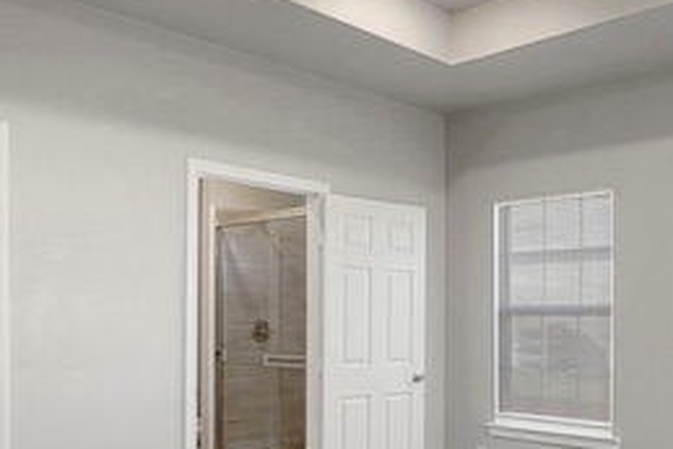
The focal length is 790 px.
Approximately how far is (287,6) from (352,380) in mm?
2139

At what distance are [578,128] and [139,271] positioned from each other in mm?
2544

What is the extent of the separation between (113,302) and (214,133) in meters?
1.00

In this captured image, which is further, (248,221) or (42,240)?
(248,221)

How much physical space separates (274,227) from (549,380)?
2.23 metres

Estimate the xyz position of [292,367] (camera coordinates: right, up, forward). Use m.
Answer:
(-0.29, -1.03, 5.76)

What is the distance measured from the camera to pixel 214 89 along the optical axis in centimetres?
434

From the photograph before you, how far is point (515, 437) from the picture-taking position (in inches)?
186

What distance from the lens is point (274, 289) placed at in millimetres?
5879

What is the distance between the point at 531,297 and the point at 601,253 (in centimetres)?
59

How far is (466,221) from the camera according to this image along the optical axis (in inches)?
206

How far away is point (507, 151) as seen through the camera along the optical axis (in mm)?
5018

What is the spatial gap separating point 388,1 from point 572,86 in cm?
125

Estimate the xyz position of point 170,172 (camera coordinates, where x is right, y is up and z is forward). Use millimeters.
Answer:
(-764, 232, 4139)

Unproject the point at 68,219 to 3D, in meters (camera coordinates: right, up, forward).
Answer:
(-1.13, 0.00, 3.82)

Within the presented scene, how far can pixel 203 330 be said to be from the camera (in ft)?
19.1

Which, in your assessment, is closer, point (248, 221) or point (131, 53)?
point (131, 53)

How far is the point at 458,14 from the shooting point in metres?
4.41

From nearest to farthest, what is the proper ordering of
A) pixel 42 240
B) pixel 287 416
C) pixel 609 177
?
pixel 42 240 < pixel 609 177 < pixel 287 416

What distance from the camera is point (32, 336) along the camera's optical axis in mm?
3662

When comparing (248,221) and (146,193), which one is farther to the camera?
(248,221)

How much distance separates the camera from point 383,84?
4840 millimetres

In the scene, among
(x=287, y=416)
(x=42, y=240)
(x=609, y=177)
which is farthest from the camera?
(x=287, y=416)
